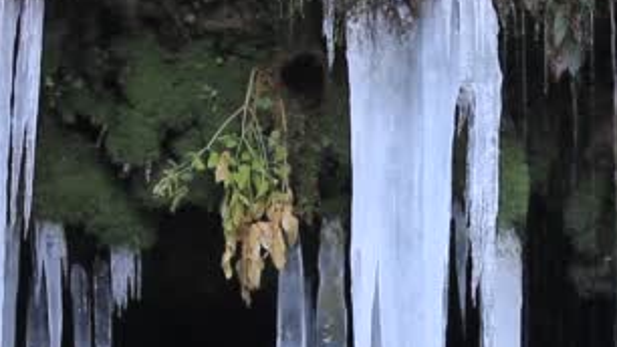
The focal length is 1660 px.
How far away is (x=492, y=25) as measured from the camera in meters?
7.98

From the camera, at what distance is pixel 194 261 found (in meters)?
11.9

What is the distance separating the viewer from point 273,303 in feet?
40.6

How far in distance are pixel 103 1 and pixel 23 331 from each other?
3.44 metres

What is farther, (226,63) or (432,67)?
(226,63)

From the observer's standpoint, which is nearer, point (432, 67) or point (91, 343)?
point (432, 67)

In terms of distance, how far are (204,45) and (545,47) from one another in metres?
2.22

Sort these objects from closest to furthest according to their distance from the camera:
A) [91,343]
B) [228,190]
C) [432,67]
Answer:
1. [432,67]
2. [228,190]
3. [91,343]

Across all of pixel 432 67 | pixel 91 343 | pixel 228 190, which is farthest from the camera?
pixel 91 343

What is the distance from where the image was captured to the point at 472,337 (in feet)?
38.6

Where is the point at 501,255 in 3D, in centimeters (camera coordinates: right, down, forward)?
(108, 46, 927)

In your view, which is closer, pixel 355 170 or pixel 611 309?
pixel 355 170

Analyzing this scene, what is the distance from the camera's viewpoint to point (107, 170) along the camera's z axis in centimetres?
1004

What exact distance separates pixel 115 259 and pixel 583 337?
134 inches

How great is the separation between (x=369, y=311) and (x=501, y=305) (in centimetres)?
141

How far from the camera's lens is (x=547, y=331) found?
1151 centimetres

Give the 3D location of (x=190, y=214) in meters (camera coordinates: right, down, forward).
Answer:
(-0.79, 0.28, 11.17)

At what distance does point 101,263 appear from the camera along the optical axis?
1049 centimetres

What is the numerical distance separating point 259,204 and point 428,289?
177 cm

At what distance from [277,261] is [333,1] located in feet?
5.76

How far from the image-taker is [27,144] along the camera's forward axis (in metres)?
8.29

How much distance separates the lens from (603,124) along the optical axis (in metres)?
9.72

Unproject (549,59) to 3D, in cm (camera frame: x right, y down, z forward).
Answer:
(125, -59, 859)
